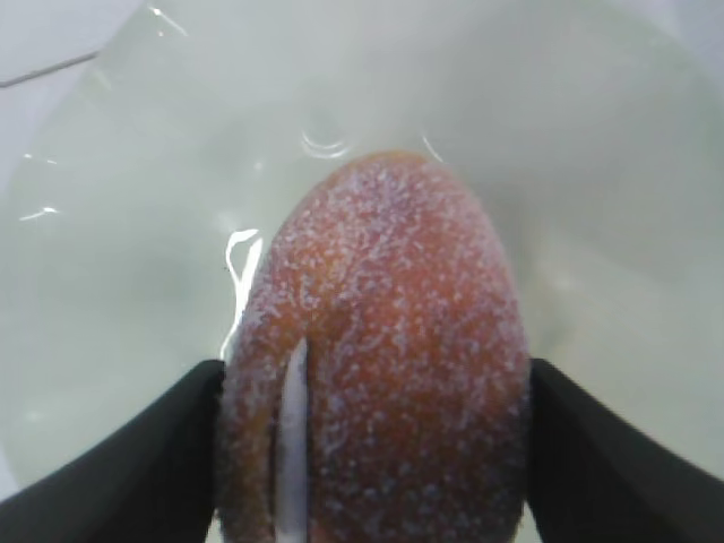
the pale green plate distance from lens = 166 millimetres.
